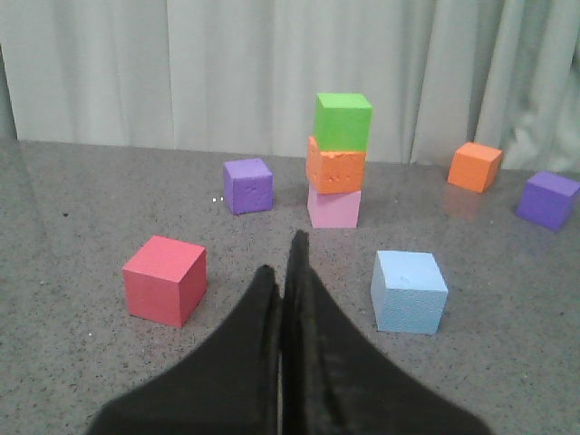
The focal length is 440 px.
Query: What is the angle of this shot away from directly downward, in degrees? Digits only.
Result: 59
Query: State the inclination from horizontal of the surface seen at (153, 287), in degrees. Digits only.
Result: 89
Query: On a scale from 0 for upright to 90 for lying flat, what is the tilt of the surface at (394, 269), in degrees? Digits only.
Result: 89
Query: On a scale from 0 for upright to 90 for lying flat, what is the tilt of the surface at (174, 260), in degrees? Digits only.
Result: 89
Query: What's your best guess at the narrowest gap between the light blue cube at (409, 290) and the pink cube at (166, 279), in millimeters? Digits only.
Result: 179
